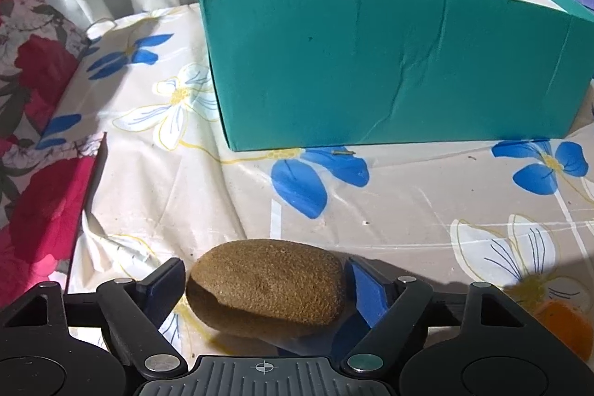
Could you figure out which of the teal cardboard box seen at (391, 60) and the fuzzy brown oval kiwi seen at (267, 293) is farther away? teal cardboard box
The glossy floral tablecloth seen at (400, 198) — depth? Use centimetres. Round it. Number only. 19
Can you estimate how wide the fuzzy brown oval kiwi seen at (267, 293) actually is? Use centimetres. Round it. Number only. 4
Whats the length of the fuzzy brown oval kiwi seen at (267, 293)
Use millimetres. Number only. 61
